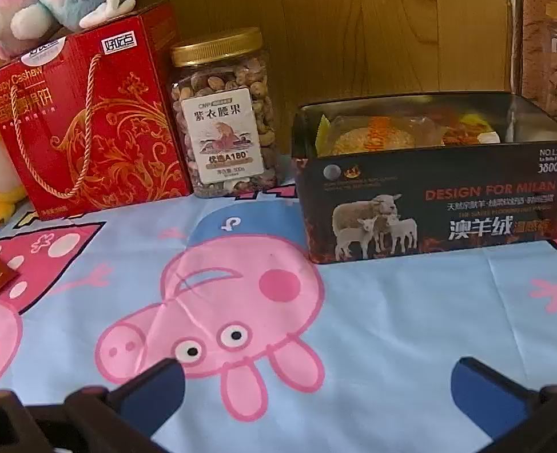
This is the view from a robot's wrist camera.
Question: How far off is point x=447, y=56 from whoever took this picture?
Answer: About 45.5 centimetres from the camera.

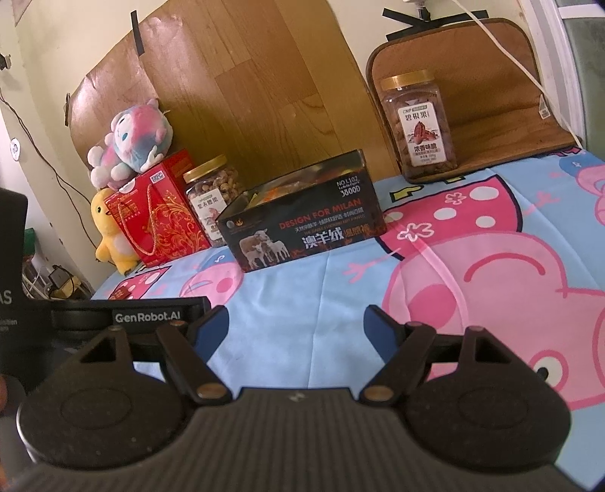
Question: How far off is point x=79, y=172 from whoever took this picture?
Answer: About 66.3 centimetres from the camera.

